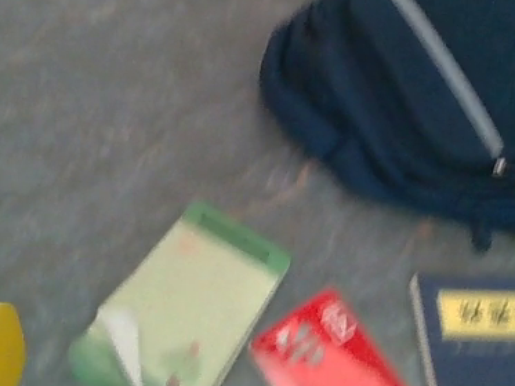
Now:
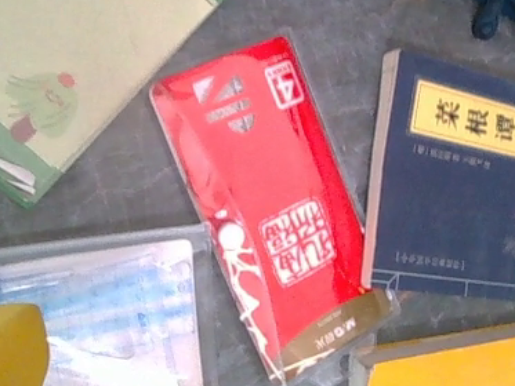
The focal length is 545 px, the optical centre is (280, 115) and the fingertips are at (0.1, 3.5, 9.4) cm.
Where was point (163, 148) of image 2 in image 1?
out of view
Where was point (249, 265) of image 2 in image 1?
out of view
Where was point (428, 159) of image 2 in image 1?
[468, 353]
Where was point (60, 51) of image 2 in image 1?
[189, 331]
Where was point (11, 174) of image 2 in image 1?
out of view
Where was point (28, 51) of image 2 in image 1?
[171, 335]
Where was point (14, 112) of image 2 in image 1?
[167, 374]
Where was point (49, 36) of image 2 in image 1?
[182, 323]
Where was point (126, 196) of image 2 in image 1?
out of view
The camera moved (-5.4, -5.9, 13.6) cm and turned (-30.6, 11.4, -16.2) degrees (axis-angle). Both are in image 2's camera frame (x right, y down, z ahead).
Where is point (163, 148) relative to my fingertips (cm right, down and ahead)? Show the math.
Match in image 1: out of view, so can't triangulate
Depth by eye ≈ 26.1 cm
Right of the camera = (x − centre x) × depth / focal length = (163 − 280) × 26.1 / 545 = -5.6 cm
Down from the camera = (y − centre y) × depth / focal length = (148 − 115) × 26.1 / 545 = 1.6 cm
Offset = (right, down, depth) − fingertips = (-5.6, 1.6, 26.1) − (0.1, 3.5, 9.4) = (-5.7, -1.9, 16.7) cm
If I closed now, would that point be between the fingertips? no
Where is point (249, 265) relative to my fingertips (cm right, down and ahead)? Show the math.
Match in image 1: out of view, so can't triangulate
Depth by eye ≈ 26.5 cm
Right of the camera = (x − centre x) × depth / focal length = (249 − 280) × 26.5 / 545 = -1.5 cm
Down from the camera = (y − centre y) × depth / focal length = (265 − 115) × 26.5 / 545 = 7.3 cm
Offset = (right, down, depth) − fingertips = (-1.5, 7.3, 26.5) − (0.1, 3.5, 9.4) = (-1.6, 3.8, 17.1) cm
If I closed now, would that point be between the fingertips? no
